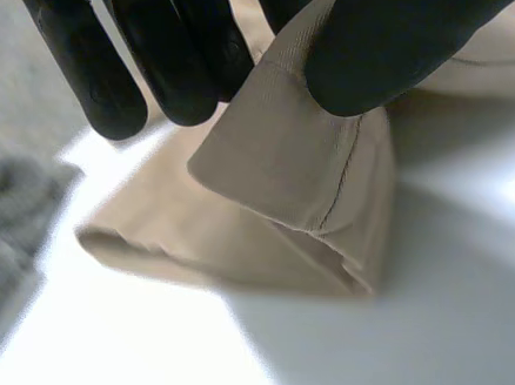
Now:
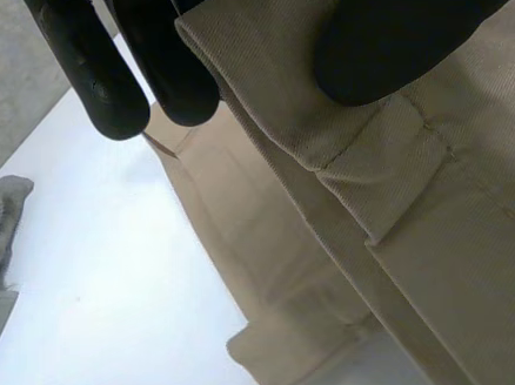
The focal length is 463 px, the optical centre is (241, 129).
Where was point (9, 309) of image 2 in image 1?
[35, 296]
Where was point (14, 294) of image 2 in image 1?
[43, 280]
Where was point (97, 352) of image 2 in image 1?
[119, 346]
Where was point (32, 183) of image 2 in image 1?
[81, 170]
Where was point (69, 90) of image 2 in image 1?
hidden
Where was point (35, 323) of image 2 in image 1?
[57, 308]
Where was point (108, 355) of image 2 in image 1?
[133, 350]
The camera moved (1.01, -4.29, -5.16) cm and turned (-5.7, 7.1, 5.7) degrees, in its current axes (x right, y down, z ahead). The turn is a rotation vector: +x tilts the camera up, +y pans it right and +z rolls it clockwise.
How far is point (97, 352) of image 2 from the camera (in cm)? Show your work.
Same point in image 1: (119, 346)
Lens distortion: small
With the camera's turn undone = (119, 346) rotated by (5.7, -7.1, -5.7) degrees = (82, 313)
Shift in y = 313 − 352 = -39 px
Pixels from centre = 313 − 129 = 184 px
Depth = (focal length × move down − pixels from centre × move ahead) / shift = (463 × (-4.29) − 184 × (-5.16)) / (-39) = (-1986.27 − (-949.44)) / (-39) = -1036.83 / (-39) = 26.6 cm
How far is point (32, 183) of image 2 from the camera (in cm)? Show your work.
Same point in image 1: (81, 170)
Lens distortion: small
With the camera's turn undone = (81, 170) rotated by (5.7, -7.1, -5.7) degrees = (18, 144)
Shift in y = 144 − 183 = -39 px
Pixels from centre = 144 − 129 = 15 px
Depth = (focal length × move down − pixels from centre × move ahead) / shift = (463 × (-4.29) − 15 × (-5.16)) / (-39) = (-1986.27 − (-77.4)) / (-39) = -1908.87 / (-39) = 48.9 cm
